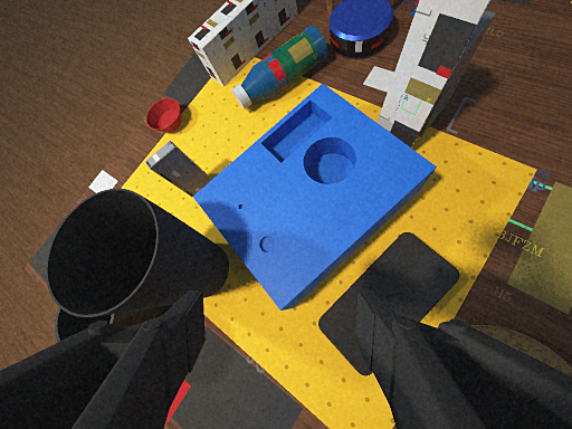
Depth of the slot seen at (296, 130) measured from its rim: 23 millimetres
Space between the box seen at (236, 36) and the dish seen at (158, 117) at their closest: 69 millimetres
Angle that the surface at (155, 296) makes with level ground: 86 degrees
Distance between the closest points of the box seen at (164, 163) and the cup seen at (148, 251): 61 millimetres
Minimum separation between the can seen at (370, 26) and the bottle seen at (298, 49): 20 millimetres
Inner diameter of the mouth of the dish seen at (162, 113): 53 millimetres
